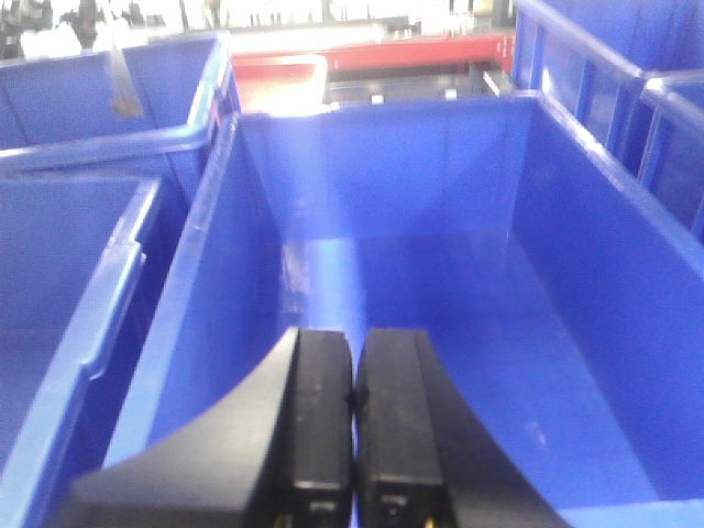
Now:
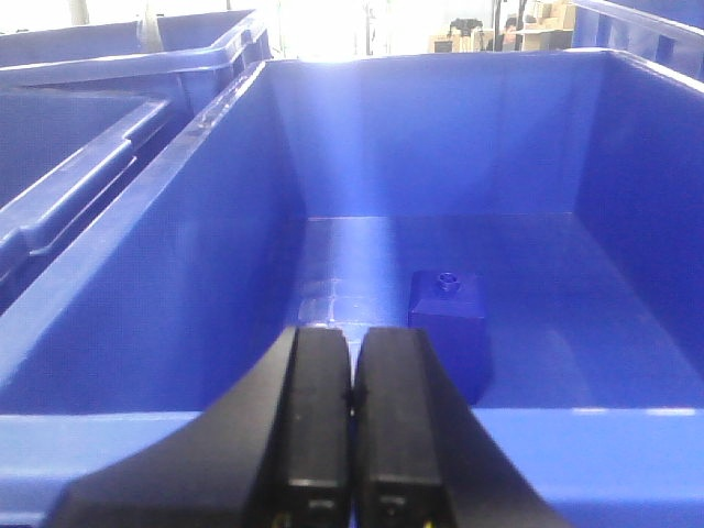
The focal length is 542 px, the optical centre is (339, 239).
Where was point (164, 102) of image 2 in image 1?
[156, 184]
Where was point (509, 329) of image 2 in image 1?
[456, 351]
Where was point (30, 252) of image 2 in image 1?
[90, 378]
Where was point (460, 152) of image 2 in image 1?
[412, 184]
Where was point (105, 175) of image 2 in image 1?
[127, 287]
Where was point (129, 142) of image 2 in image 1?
[138, 244]
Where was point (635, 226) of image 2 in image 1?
[555, 255]
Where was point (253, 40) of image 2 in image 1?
[223, 96]
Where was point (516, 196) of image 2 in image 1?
[462, 217]
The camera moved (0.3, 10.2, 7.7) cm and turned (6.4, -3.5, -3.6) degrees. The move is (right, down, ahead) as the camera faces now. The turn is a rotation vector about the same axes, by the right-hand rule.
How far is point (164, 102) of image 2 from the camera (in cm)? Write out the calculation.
Match in image 1: (156, 184)
Lens distortion: small
Without the rotation = (156, 184) rotated by (-6.4, 3.5, 3.6) degrees = (195, 235)
Disparity in y = 235 - 102 = 133 px
Pixels from centre = 235 - 239 = -4 px
Depth = (focal length * move down - pixels from centre * move ahead) / disparity = (542 * 10.2 - (-4) * 7.7) / 133 = (5528.4 - (-30.8)) / 133 = 5559.2 / 133 = 41.8 cm
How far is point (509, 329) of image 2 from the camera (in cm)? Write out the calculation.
Match in image 1: (456, 351)
Lens distortion: small
Without the rotation = (456, 351) rotated by (-6.4, 3.5, 3.6) degrees = (486, 427)
Disparity in y = 427 - 329 = 98 px
Pixels from centre = 427 - 239 = 188 px
Depth = (focal length * move down - pixels from centre * move ahead) / disparity = (542 * 10.2 - 188 * 7.7) / 98 = (5528.4 - 1447.6) / 98 = 4080.8 / 98 = 41.6 cm
